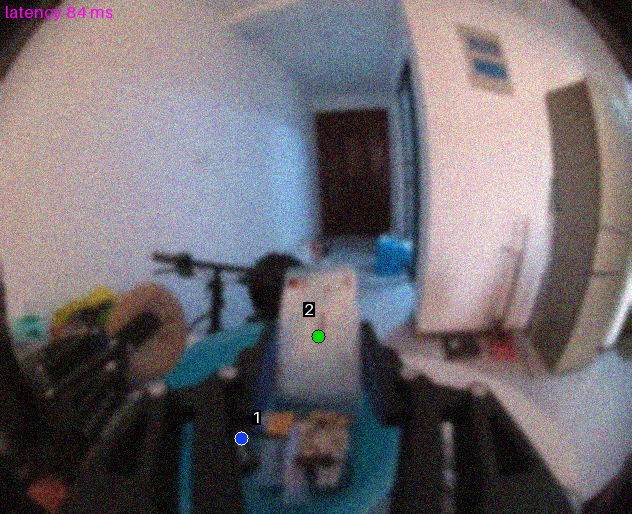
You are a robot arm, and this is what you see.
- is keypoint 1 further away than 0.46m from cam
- no
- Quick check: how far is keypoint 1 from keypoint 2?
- about 0.279m
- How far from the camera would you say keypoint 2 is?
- about 0.106m
